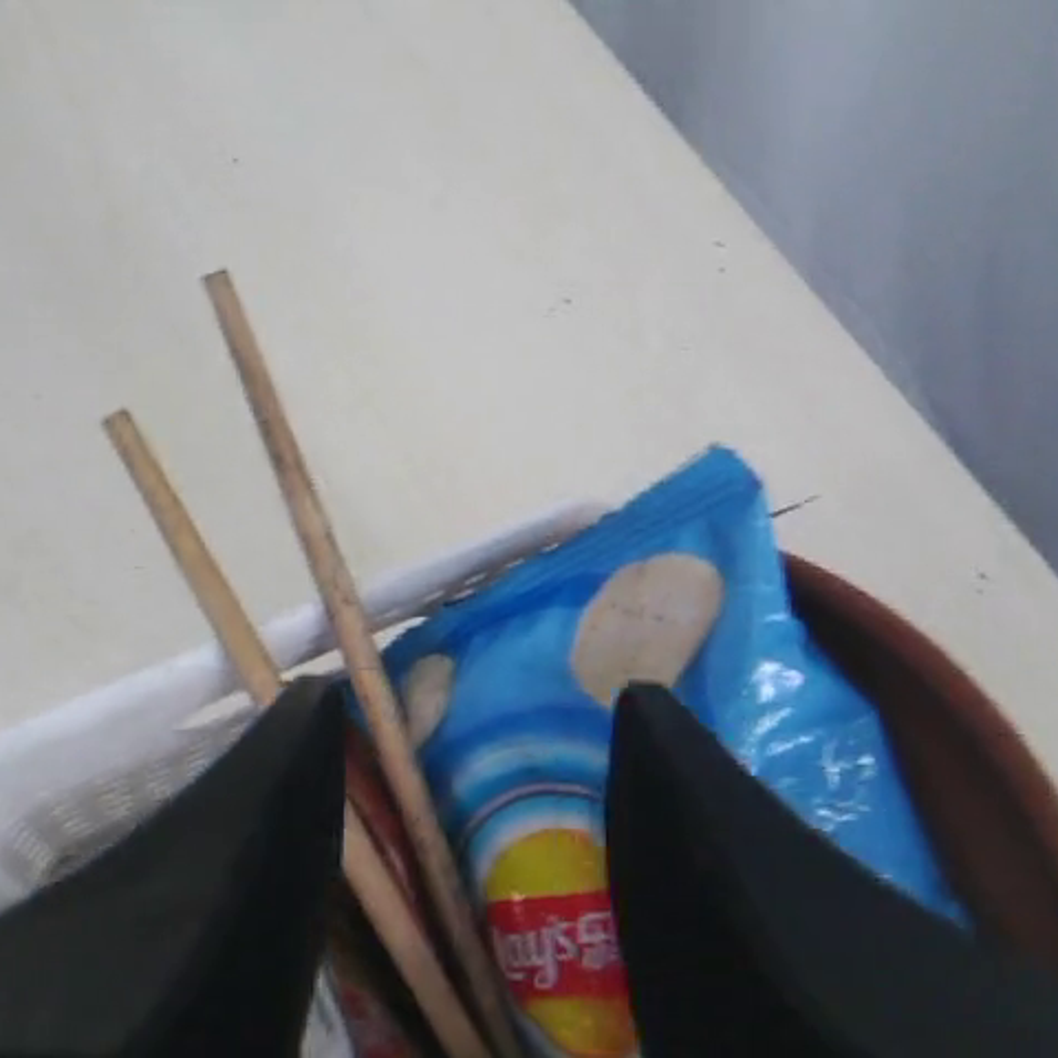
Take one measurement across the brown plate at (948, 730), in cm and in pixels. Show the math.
Real size ≈ 1.8 cm
Edge pixels: (917, 801), (1023, 741)
Size in the image = √((1023 − 917)² + (801 − 741)²) = 122 px
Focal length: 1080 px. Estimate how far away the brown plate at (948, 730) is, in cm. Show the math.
Depth = focal length × real size ÷ size in the image = 1080 × 1.8 ÷ 122 = 15.9 cm
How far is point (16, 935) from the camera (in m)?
0.066
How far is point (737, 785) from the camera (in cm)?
9.2
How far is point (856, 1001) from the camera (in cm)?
6.0
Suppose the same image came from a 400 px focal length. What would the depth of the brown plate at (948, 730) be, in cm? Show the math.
Depth = focal length × real size ÷ size in the image = 400 × 1.8 ÷ 122 = 5.9 cm
